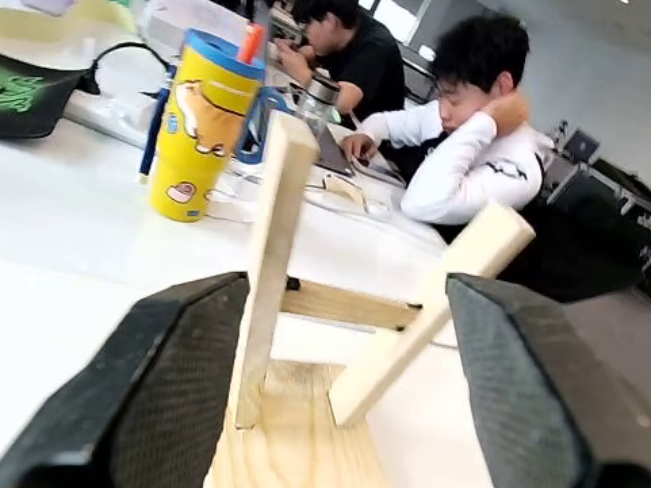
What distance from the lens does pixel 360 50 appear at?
4.758ft

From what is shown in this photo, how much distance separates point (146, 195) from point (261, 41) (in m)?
0.234

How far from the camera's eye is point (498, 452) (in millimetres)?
69

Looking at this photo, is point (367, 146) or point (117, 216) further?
point (367, 146)

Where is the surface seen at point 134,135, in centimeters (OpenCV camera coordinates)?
(-27.3, -15.5, 60.7)

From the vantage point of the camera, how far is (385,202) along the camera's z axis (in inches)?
35.16

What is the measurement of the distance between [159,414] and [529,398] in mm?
55

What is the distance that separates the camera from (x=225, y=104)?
1.469ft

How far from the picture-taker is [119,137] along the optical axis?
607 millimetres

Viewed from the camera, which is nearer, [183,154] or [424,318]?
[424,318]

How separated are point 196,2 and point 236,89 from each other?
963 millimetres

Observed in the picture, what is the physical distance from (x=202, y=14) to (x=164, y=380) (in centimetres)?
134.0

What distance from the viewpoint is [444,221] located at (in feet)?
2.900

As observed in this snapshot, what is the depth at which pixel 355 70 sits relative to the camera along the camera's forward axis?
1.428m

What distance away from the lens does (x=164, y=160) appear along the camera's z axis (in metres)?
0.486

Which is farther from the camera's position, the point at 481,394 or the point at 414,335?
the point at 414,335

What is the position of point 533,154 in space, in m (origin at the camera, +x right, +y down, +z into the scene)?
(0.481, -0.205, 0.935)
